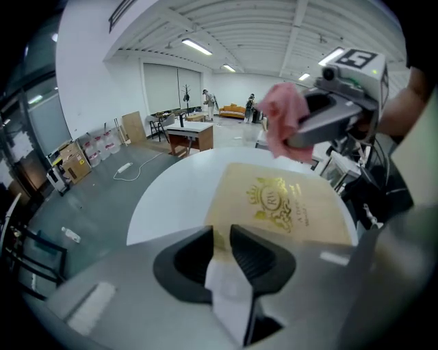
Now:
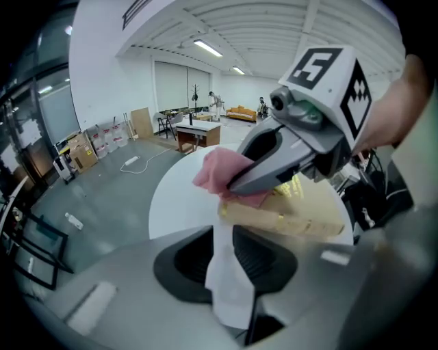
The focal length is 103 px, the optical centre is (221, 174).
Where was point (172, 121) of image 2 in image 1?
[163, 123]
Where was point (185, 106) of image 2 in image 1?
[177, 108]
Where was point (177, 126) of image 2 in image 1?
[168, 129]
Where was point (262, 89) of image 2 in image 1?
[253, 85]
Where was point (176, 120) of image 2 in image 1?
[168, 122]
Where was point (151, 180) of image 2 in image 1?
[145, 187]
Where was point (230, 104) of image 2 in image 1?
[222, 103]
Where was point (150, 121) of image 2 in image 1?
[141, 125]
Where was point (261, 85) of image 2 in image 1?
[252, 81]
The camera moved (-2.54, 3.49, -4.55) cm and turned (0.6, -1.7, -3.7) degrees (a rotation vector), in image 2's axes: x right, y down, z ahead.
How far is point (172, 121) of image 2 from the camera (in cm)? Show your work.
Match in image 1: (163, 123)
Lens distortion: too large to triangulate
Estimated depth ≈ 241.1 cm
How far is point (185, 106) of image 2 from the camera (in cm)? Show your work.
Match in image 1: (177, 108)
Lens distortion: too large to triangulate
Estimated depth ≈ 412.9 cm
